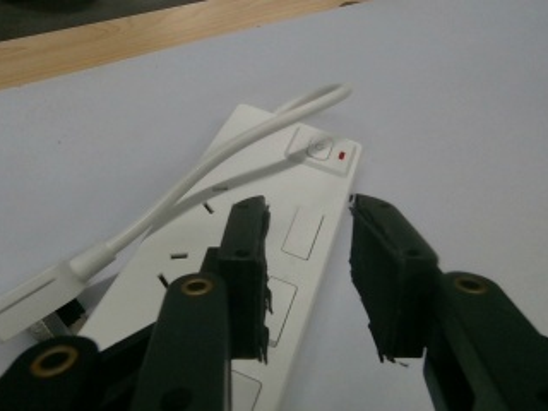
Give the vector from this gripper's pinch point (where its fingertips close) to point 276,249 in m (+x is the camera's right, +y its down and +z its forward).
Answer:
(-0.008, 0.015, 0.069)

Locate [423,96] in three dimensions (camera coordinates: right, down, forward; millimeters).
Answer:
(123, -90, 306)

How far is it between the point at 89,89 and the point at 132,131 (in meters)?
0.056

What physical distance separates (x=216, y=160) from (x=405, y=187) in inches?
5.19

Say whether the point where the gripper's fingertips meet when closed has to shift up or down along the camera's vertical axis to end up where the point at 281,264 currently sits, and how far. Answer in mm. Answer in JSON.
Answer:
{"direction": "down", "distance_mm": 22}

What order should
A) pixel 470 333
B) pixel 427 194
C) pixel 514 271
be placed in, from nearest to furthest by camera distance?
pixel 470 333 < pixel 514 271 < pixel 427 194

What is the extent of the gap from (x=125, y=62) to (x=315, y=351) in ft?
0.842

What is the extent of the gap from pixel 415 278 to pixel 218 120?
0.215 metres

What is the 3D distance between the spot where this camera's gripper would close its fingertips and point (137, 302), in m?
0.090

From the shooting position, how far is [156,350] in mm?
57

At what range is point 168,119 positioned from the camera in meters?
0.260

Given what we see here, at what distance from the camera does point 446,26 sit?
15.00 inches

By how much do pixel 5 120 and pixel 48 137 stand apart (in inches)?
1.36

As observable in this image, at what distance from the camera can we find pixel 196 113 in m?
0.266

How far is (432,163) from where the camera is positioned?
262 millimetres

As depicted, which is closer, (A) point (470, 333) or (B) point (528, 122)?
(A) point (470, 333)

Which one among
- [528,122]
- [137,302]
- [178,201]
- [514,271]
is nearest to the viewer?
[137,302]

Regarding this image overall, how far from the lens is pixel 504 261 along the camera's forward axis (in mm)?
220

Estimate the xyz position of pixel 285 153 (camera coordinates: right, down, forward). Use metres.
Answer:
(0.007, -0.031, 0.218)

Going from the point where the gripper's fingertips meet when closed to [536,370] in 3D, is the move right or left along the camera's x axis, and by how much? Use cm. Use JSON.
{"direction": "right", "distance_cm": 2.8}

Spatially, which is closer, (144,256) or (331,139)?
(144,256)

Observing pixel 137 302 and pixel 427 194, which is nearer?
pixel 137 302

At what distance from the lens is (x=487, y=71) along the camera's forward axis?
34.0 cm

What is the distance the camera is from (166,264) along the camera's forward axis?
0.560ft

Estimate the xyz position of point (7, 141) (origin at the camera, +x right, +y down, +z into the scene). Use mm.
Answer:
(-170, -41, 233)

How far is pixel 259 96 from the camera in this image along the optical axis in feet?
0.932

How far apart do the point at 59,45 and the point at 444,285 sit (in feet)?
1.234
